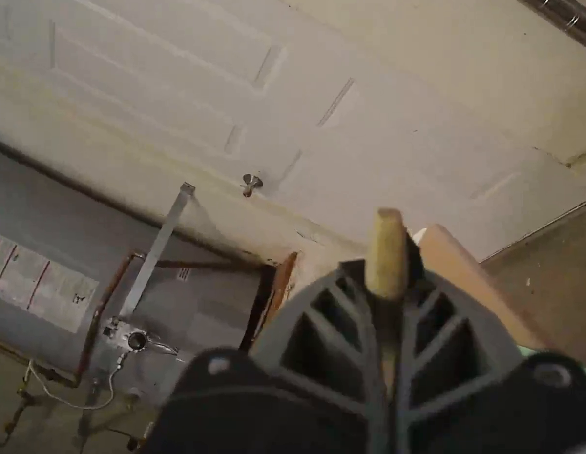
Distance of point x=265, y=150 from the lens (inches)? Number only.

59.0

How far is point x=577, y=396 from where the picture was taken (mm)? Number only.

67

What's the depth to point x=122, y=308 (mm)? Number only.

1688

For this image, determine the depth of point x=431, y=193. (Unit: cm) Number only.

140.8

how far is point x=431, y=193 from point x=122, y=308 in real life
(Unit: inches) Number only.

42.8

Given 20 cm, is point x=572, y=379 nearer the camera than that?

yes

